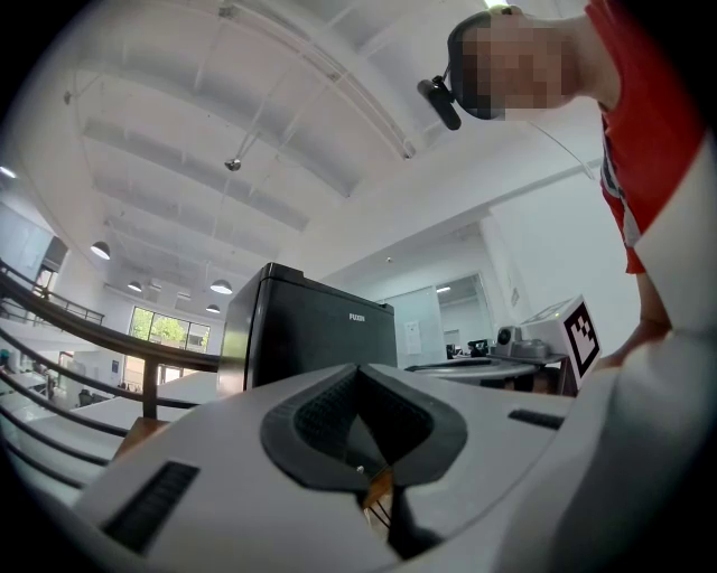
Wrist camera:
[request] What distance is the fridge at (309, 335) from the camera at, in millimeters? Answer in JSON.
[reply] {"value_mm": 292}
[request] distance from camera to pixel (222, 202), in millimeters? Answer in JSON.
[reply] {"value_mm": 2272}
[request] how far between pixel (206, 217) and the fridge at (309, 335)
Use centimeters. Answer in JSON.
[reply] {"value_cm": 478.8}
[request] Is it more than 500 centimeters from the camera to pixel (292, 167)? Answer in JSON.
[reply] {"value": false}
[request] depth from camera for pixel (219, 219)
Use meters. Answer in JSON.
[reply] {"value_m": 3.196}
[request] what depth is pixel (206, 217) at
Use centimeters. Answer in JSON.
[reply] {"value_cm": 306.2}
